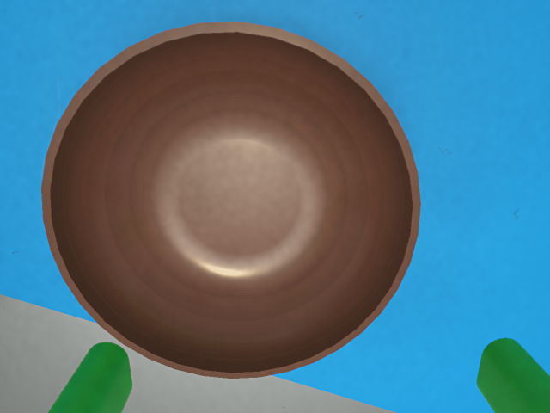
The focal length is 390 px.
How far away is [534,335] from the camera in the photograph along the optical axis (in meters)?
0.204

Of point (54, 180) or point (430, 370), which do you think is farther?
point (430, 370)

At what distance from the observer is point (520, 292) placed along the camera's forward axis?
19.5cm

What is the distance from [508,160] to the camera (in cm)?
17.3

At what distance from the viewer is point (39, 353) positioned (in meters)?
0.200

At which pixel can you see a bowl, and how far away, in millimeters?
(230, 200), 172 millimeters

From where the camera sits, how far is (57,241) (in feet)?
0.461

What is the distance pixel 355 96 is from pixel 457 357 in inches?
6.13

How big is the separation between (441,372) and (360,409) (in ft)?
0.162

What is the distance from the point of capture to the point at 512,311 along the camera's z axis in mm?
198

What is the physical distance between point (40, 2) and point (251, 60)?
0.286 ft

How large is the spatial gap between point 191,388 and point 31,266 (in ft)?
0.338

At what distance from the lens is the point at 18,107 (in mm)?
161

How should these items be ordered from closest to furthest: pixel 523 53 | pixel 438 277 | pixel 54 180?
pixel 54 180, pixel 523 53, pixel 438 277

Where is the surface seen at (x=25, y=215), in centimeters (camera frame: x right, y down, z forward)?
(-11.4, 0.4, 17.6)

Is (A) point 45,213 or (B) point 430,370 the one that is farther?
(B) point 430,370

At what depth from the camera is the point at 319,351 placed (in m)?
0.159

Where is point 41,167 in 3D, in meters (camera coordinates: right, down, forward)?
(-0.102, -0.017, 0.169)
